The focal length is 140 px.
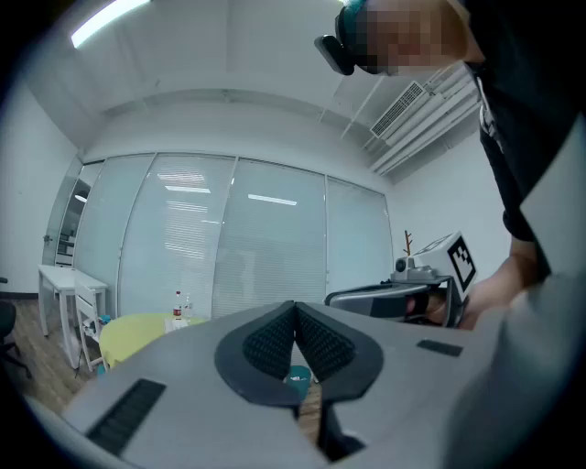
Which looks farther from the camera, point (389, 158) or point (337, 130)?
point (337, 130)

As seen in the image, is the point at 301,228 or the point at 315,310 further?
the point at 301,228

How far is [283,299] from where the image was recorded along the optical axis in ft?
4.005

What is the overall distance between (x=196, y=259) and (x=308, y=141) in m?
2.007

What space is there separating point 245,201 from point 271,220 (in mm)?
333

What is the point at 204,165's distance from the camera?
132.7 cm

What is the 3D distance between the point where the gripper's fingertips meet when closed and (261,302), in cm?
124.0

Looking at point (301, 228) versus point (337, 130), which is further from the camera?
point (337, 130)

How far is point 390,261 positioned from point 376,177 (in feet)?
4.434

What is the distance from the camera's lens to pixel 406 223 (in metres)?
1.737

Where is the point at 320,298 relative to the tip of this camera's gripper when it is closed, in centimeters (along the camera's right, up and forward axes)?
(28.0, -59.7, 119.9)

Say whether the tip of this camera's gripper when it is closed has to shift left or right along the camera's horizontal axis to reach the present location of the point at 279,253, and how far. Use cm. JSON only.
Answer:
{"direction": "left", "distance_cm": 13.1}

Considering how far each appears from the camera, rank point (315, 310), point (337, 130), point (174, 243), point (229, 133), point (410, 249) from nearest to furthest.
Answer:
1. point (315, 310)
2. point (174, 243)
3. point (229, 133)
4. point (410, 249)
5. point (337, 130)

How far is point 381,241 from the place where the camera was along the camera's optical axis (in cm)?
168.9

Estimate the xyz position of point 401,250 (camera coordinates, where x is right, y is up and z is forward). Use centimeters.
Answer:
(159.7, -24.3, 171.3)

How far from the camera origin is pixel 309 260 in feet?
4.492

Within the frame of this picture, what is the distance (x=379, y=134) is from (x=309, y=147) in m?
0.976

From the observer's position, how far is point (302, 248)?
1382mm

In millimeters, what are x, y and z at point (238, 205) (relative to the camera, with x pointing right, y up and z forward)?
(-542, 286, 1324)

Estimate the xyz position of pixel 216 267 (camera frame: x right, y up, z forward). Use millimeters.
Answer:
(-688, -309, 1144)

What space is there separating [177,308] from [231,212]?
96.8 centimetres

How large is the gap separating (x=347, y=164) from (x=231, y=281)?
83.24 inches

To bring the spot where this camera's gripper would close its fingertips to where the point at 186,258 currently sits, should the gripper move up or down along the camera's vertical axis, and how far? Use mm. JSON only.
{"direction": "down", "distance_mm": 179}

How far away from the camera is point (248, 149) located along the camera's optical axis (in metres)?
1.477

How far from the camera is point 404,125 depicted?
122.6 centimetres

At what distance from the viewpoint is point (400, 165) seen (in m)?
1.921

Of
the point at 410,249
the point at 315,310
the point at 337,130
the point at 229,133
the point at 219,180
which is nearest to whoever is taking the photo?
the point at 315,310
